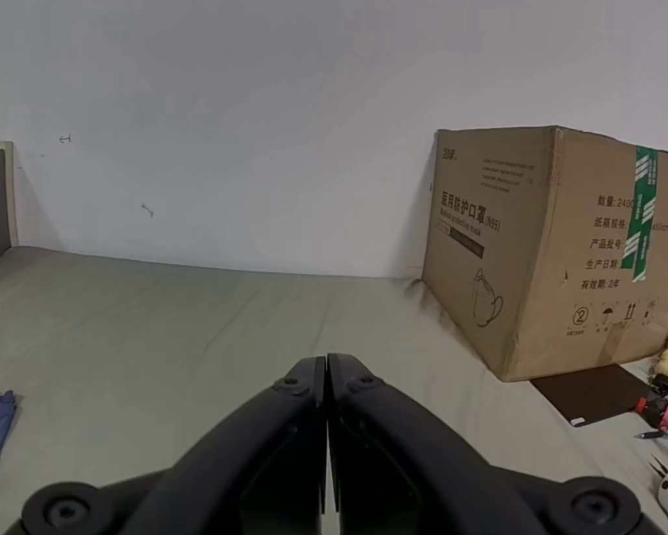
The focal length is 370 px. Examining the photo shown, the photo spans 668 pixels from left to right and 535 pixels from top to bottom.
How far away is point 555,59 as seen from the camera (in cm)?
103.5

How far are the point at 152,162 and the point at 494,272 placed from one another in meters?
1.03

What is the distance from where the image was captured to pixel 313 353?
75.9cm

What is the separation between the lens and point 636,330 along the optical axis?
2.262 feet

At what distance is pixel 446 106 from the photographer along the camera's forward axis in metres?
1.08

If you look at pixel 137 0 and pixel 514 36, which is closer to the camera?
pixel 137 0

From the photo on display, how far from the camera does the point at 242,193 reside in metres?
1.12

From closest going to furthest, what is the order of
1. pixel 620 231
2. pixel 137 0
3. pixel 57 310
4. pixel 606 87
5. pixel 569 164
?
1. pixel 569 164
2. pixel 620 231
3. pixel 57 310
4. pixel 137 0
5. pixel 606 87

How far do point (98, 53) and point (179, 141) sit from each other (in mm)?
436

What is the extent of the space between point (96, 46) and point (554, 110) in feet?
5.34

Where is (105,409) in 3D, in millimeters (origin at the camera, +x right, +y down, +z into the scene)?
(-357, 241, 502)

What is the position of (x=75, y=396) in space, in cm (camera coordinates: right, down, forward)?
(-42.2, 23.5, 50.5)

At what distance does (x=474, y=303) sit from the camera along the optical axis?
85.3cm

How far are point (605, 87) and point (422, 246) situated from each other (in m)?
0.99

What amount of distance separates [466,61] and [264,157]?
733mm

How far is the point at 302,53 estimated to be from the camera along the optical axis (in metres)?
0.99

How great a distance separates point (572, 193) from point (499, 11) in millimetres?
845

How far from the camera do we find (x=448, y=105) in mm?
1077

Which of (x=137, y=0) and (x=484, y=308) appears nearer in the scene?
(x=484, y=308)

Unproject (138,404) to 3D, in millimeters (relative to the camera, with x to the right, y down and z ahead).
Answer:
(-311, 234, 533)

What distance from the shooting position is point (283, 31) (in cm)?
96.0

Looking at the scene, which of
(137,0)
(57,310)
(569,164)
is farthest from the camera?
(137,0)

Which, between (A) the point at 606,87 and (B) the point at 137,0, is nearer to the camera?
(B) the point at 137,0
